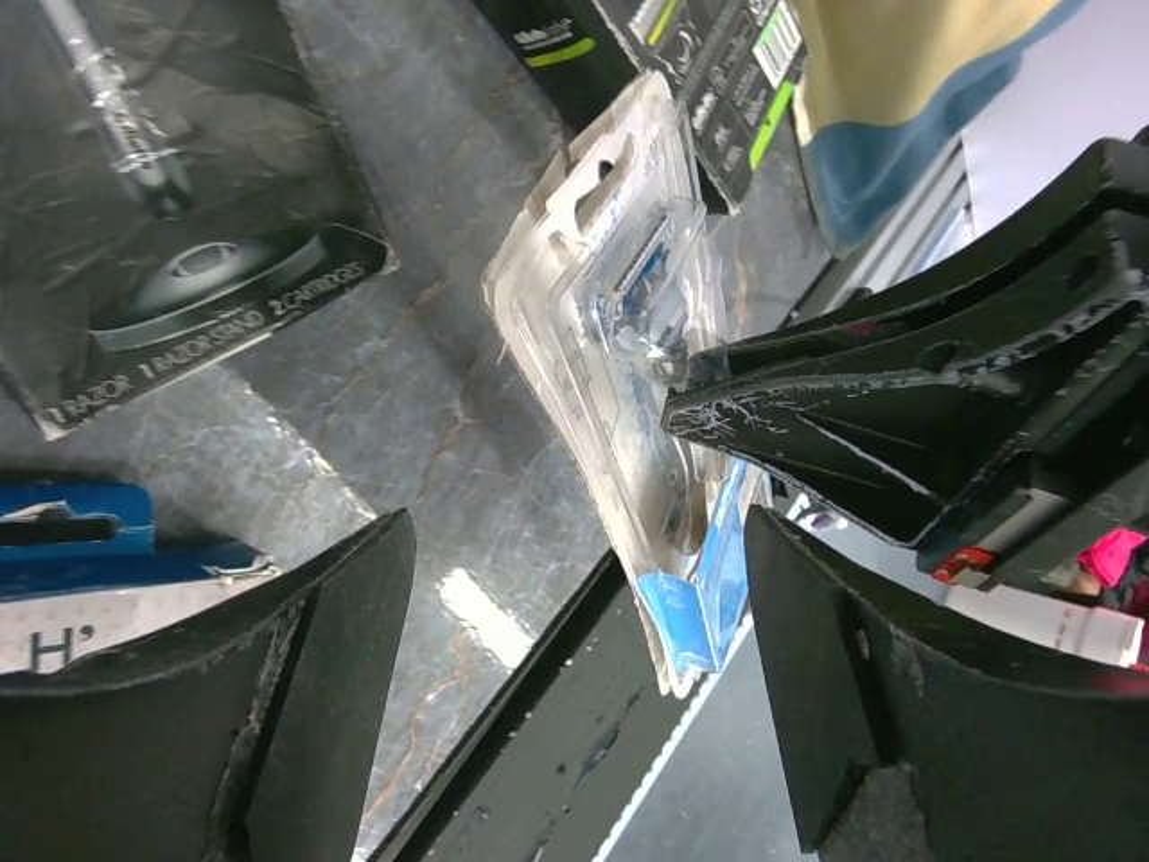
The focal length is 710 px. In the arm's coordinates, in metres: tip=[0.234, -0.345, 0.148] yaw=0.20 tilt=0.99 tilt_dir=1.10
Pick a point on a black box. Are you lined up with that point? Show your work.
Black box: pixel (185, 202)
Spot straight below the gripper: (314, 440)
Error right in the image ≈ -0.049 m
Error up in the image ≈ 0.070 m
Image right, in the arm's axes = (cos(yaw), sin(yaw)) = (cos(0.20), sin(0.20)) = (0.980, 0.199)
Image up, in the arm's axes = (-sin(yaw), cos(yaw)) = (-0.199, 0.980)
Move = error right × image right + error up × image up = -0.049 × (0.980, 0.199) + 0.070 × (-0.199, 0.980) = (-0.062, 0.059) m
Goal = tip + move = (0.234, -0.345) + (-0.062, 0.059) = (0.172, -0.286) m
Length of the move = √((-0.062)² + 0.059²) = 0.086 m
Lined up (within 0.02 m)? 0.086 ≥ 0.02, so no
